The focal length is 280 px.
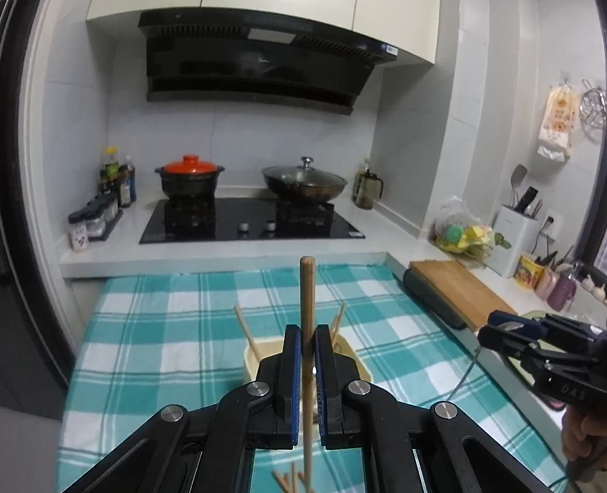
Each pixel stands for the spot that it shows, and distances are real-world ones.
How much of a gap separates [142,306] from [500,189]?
1.230 m

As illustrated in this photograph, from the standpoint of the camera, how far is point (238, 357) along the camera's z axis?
499mm

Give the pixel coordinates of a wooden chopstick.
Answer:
(307,297)

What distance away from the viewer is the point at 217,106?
3.416ft

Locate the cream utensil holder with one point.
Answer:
(253, 360)

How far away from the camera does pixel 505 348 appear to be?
165 millimetres

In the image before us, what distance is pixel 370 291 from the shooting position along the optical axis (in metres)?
0.775

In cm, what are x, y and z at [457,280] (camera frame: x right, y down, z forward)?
(45.3, 9.6, 73.3)

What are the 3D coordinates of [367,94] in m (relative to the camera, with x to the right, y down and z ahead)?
(0.316, -0.755, 1.216)

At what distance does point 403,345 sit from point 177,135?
1.133 meters

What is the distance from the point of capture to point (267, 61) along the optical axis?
0.872 meters

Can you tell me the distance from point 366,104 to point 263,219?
0.794 metres

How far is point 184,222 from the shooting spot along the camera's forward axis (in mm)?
861

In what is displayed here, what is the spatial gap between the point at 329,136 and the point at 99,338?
121.1cm

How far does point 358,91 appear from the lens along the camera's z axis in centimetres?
105.0

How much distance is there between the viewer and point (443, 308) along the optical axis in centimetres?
64.5

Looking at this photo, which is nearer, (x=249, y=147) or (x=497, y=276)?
(x=497, y=276)

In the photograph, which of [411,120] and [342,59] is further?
[411,120]

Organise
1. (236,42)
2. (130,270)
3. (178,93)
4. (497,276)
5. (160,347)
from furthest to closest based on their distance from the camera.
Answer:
(178,93) → (497,276) → (236,42) → (130,270) → (160,347)
